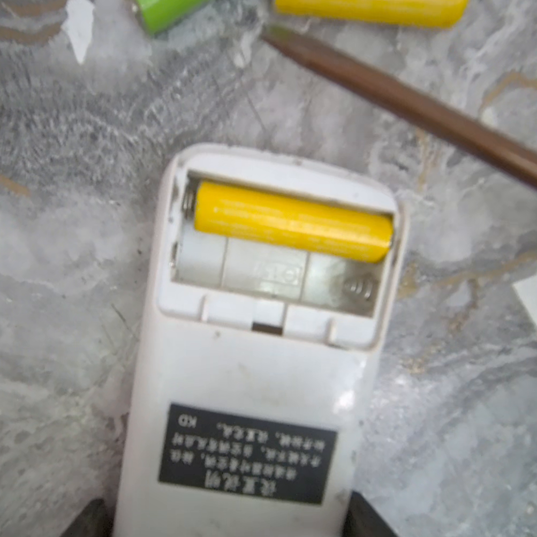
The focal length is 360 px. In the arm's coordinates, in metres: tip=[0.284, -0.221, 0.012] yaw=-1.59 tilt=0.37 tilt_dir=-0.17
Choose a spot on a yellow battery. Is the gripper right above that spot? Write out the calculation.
Yellow battery: at (244, 213)
Spot straight below the gripper: (221, 518)
Error right in the image ≈ 0.005 m
Error up in the image ≈ 0.071 m
Image right, in the arm's axes = (cos(yaw), sin(yaw)) = (cos(-1.59), sin(-1.59)) = (-0.019, -1.000)
Image up, in the arm's axes = (-sin(yaw), cos(yaw)) = (1.000, -0.019)
Move = error right × image right + error up × image up = 0.005 × (-0.019, -1.000) + 0.071 × (1.000, -0.019) = (0.071, -0.006) m
Target = tip + move = (0.284, -0.221) + (0.071, -0.006) = (0.355, -0.227) m
Length of the move = √(0.071² + (-0.006)²) = 0.071 m
Lined up (within 0.02 m)? 0.071 ≥ 0.02, so no
